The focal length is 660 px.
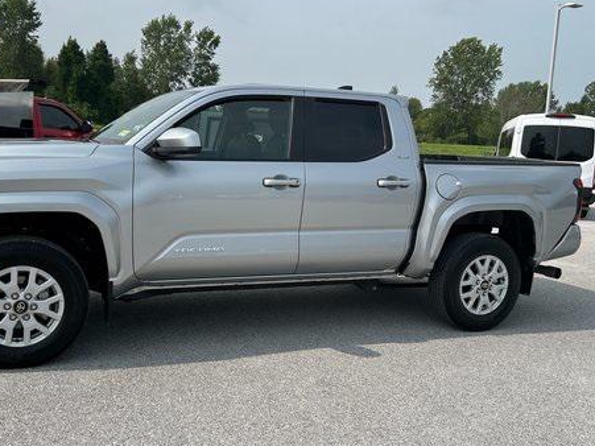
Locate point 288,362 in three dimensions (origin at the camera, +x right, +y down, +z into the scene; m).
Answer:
(-0.06, 0.93, 4.37)

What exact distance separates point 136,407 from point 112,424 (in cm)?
23

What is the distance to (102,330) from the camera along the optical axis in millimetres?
4801

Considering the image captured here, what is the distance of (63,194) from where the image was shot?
393 cm

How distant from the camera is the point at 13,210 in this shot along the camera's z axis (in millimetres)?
3802

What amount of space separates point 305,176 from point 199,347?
1.41m

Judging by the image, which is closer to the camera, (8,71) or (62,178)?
(62,178)

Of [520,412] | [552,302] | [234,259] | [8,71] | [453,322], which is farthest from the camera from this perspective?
[8,71]

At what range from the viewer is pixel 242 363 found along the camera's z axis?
14.1 ft

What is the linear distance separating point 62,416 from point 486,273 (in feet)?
11.3

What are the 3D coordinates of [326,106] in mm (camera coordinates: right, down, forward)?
(214, -869, 4899)

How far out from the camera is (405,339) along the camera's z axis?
503 centimetres

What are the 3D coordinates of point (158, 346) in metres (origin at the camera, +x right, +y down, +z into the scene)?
(-0.97, 0.86, 4.53)

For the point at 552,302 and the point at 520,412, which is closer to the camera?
the point at 520,412

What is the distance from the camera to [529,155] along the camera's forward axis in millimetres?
15535

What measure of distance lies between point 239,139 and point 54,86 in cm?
7866

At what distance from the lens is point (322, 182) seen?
4.68 m

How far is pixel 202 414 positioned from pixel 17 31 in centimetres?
8445

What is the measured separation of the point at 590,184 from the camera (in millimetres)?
14671

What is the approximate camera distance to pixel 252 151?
455 centimetres

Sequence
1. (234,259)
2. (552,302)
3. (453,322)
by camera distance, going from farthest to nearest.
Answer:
(552,302), (453,322), (234,259)

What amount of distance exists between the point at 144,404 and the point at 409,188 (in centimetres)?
256

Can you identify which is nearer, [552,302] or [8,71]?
[552,302]
